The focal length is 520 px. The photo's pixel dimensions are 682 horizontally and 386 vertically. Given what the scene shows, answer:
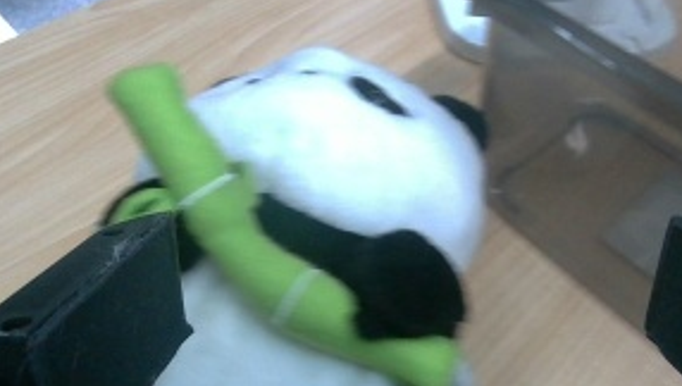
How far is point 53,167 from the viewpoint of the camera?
313mm

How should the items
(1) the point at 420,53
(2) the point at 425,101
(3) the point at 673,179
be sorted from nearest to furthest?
1. (3) the point at 673,179
2. (2) the point at 425,101
3. (1) the point at 420,53

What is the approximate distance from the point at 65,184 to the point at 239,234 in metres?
0.209

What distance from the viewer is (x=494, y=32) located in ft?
0.680

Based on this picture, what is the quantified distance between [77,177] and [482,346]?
244mm

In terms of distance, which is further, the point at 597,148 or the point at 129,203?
the point at 597,148

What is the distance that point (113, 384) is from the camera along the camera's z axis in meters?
0.069

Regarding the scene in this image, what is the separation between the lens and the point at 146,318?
77 millimetres

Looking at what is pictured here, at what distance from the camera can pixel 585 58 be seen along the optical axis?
0.169 metres

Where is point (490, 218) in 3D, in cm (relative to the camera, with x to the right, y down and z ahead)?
(8.1, 1.4, 27.8)

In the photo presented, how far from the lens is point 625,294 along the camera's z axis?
23.5 centimetres

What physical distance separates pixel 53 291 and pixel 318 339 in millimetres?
80

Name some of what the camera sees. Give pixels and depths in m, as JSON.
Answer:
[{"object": "green bamboo stick", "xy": [256, 246], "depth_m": 0.142}]

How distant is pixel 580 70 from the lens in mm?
174

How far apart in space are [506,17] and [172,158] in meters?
0.128

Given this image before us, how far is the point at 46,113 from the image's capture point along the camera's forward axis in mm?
343

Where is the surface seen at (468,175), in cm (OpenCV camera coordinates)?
(4.9, -0.7, 19.5)

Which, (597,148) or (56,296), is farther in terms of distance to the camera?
(597,148)
